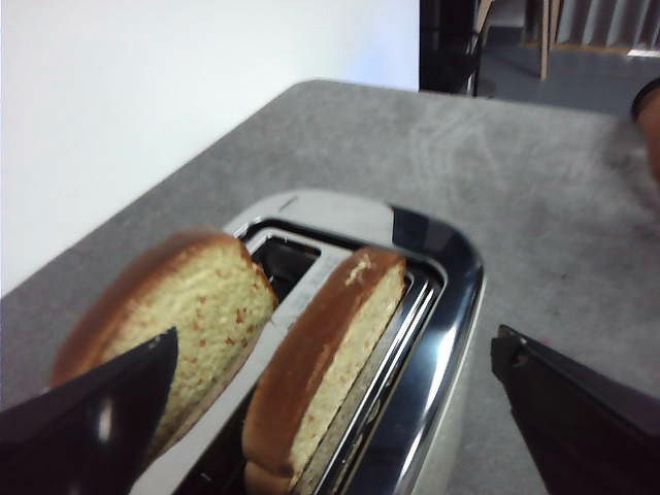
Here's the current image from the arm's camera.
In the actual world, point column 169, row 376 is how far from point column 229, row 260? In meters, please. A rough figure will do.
0.10
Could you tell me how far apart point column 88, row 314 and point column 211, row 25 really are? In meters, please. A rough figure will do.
0.63
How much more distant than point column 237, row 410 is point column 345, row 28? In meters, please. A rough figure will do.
0.83
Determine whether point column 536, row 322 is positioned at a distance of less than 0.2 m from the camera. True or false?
False
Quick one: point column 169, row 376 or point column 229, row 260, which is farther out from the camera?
point column 229, row 260
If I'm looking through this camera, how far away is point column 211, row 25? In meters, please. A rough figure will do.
0.69
